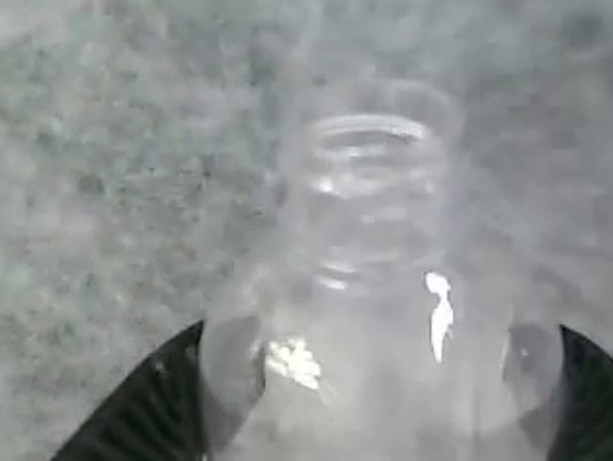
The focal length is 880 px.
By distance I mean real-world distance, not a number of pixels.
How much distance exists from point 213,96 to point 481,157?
0.044 metres

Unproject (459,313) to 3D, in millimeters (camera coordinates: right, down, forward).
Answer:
(24, 13, 139)

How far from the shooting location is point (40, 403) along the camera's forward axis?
0.586 feet

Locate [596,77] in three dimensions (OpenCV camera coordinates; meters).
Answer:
(0.045, -0.024, 0.131)

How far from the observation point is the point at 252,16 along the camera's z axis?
13.6cm

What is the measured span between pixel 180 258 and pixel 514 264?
0.191 ft

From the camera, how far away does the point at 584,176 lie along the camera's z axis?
13.9 centimetres

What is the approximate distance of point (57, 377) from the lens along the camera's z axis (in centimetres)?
17.5

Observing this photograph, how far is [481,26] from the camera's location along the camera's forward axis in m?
0.130

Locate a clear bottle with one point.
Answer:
[366,297]

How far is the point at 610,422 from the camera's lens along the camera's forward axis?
10.6cm

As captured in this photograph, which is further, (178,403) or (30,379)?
(30,379)

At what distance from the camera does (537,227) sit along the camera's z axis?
14.5cm

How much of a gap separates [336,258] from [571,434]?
1.91 inches

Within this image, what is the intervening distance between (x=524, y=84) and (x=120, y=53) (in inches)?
2.50

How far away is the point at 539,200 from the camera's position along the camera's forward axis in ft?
0.467
